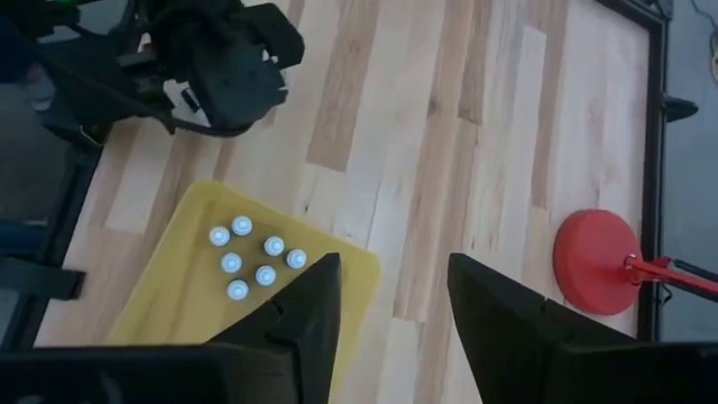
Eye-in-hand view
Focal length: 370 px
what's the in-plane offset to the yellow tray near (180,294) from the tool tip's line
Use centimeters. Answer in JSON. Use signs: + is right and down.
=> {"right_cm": -18.1, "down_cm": 14.5}
